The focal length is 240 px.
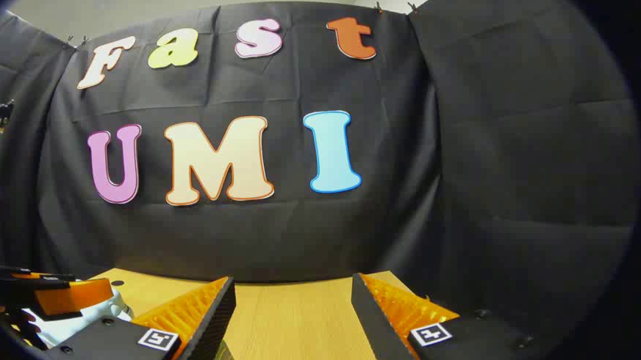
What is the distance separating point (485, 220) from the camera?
671mm

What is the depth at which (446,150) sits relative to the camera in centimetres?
85.1

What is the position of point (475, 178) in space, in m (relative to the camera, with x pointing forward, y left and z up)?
(0.723, -0.565, 0.005)

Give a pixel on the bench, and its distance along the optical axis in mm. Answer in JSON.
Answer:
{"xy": [300, 344], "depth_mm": 404}

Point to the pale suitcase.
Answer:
(76,322)

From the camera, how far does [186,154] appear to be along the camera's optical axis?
2.298 ft

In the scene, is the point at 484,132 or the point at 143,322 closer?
the point at 143,322

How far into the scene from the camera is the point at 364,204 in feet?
2.57

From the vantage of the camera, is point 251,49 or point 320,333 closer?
point 320,333

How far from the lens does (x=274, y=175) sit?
748mm

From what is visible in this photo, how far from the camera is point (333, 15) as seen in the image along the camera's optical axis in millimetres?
858

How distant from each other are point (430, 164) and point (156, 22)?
1.46m

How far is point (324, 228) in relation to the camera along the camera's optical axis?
2.484ft

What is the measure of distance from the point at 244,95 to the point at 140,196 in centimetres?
56.3

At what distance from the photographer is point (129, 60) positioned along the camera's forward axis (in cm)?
65.0

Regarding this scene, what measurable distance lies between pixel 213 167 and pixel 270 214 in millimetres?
255

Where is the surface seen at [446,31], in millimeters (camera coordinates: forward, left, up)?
(725, -585, 722)

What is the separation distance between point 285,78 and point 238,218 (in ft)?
1.94

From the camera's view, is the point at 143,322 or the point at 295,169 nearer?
the point at 143,322
